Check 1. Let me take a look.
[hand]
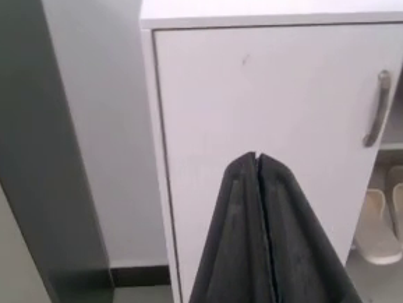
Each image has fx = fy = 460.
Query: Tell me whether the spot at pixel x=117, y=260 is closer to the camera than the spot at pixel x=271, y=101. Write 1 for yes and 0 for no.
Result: 0
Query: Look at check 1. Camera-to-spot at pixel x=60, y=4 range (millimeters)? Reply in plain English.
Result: It's 671 mm away.
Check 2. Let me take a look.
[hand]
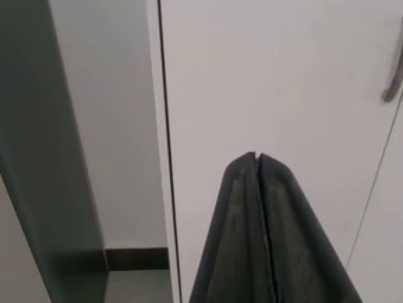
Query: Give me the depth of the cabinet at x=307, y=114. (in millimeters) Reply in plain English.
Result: That's 475 mm.
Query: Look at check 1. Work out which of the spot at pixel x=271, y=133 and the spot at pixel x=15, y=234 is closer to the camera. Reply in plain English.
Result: The spot at pixel x=271, y=133.
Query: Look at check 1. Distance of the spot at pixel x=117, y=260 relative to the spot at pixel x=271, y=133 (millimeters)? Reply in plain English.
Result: I'd say 636 mm.
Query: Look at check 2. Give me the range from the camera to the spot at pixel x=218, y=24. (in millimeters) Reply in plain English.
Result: 415 mm from the camera.
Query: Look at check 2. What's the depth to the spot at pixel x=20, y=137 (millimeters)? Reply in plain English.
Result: I'd say 551 mm.
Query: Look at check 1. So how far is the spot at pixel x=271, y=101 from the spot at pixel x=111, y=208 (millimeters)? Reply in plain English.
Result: Roughly 539 mm in a straight line.
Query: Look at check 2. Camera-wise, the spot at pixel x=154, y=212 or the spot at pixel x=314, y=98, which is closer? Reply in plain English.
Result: The spot at pixel x=314, y=98.
